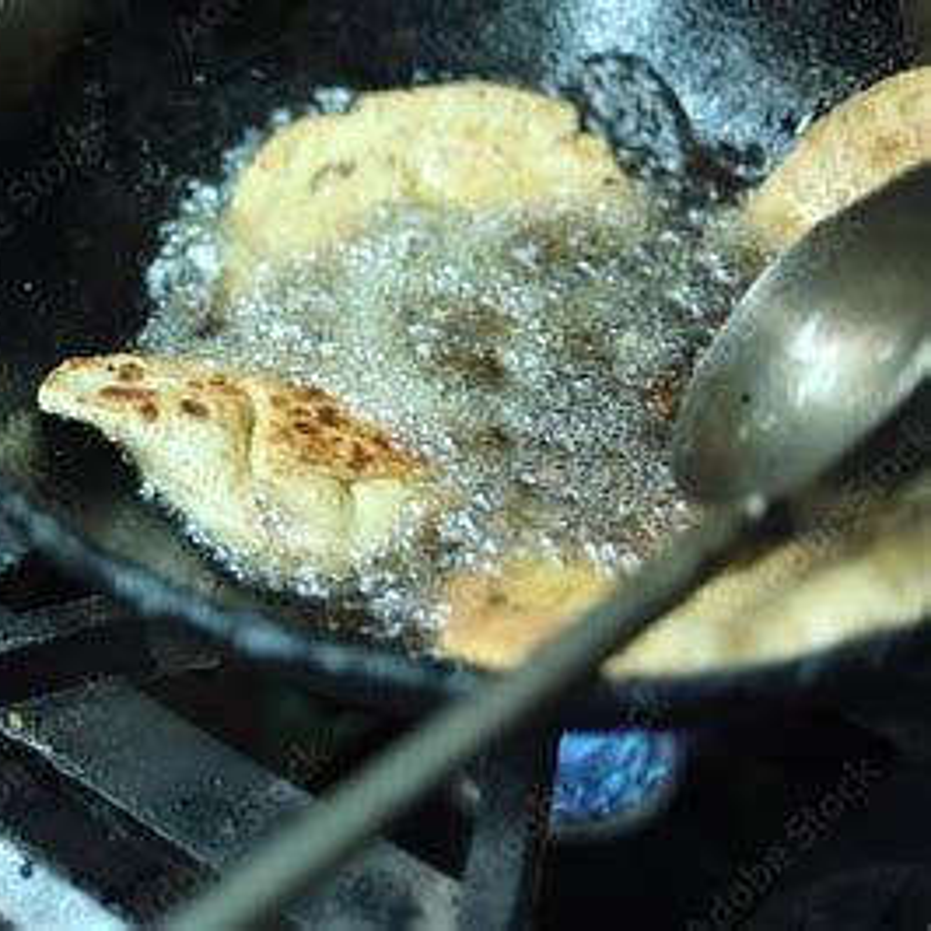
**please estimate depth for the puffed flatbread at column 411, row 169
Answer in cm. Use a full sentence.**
As far as I can tell, the puffed flatbread at column 411, row 169 is 91.8 centimeters from the camera.

